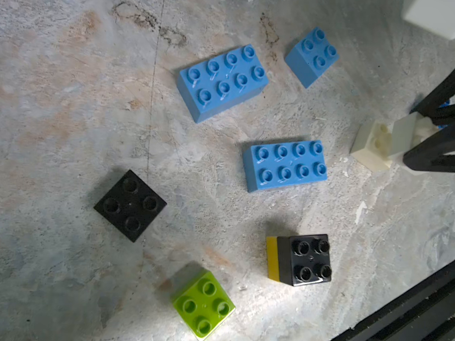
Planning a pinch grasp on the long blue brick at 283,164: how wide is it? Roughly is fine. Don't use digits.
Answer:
Three centimetres
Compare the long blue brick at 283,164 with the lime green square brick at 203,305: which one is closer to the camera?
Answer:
The lime green square brick
